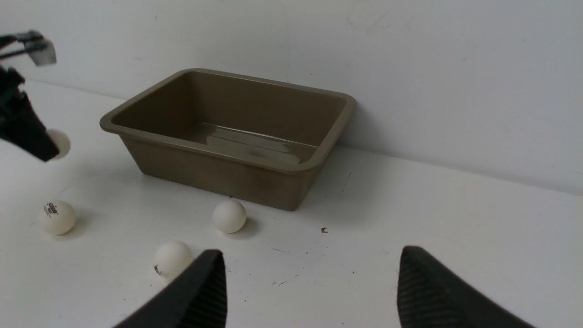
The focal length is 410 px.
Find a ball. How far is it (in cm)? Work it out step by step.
Position in the image: (229, 214)
Opposite edges: (224, 201), (235, 232)
Span in the image = sqrt((235 - 224)^2 + (232 - 201)^2) = 33 px
Actual span ≈ 3.9 cm
Depth = focal length * actual span / span in the image = 410 * 3.9 / 33 = 48.5 cm
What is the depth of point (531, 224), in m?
0.541
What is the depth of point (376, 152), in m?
0.687
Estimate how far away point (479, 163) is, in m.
0.636
